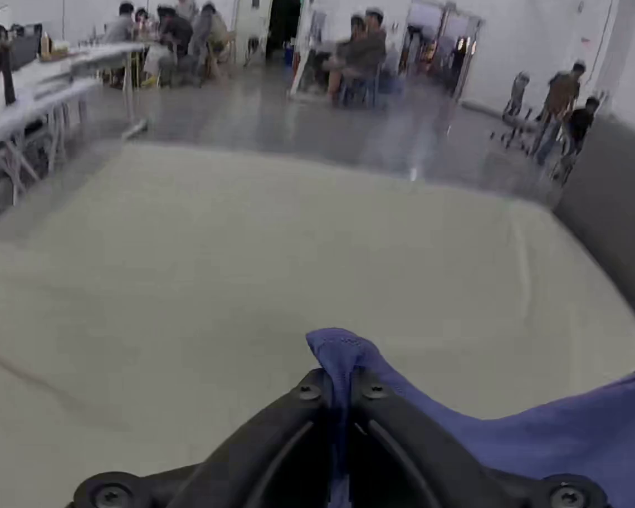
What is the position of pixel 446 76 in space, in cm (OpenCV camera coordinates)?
(286.3, -396.7, 596.1)

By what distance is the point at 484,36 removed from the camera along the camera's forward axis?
5.106 metres

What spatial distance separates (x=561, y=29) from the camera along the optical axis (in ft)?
15.135

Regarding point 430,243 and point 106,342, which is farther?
point 430,243

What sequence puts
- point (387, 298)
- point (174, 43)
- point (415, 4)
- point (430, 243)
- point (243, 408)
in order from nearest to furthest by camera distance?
point (243, 408) < point (387, 298) < point (430, 243) < point (174, 43) < point (415, 4)

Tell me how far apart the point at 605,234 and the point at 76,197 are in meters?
1.769

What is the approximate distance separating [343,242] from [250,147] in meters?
1.884

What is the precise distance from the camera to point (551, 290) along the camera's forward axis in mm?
730

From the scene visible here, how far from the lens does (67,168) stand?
0.843 metres

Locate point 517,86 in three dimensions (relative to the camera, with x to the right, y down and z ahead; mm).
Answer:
(3051, -2540, 3746)

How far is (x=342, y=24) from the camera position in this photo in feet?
16.965

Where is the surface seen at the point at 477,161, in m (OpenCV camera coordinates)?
(1.811, -1.033, 3.201)

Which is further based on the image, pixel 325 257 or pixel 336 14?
pixel 336 14

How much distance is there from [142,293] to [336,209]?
1.799 ft

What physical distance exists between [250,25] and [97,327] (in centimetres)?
669.4

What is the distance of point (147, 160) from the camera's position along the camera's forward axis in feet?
3.135

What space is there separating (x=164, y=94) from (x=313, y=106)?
6.383 feet

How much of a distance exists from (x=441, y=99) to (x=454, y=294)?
690.4 centimetres

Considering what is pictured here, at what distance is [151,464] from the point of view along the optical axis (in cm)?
33.3

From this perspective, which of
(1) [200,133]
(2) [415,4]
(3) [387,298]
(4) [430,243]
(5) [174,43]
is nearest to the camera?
(3) [387,298]

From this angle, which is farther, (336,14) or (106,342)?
(336,14)

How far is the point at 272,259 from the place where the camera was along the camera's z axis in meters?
0.686

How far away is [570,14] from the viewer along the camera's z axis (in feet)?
14.106
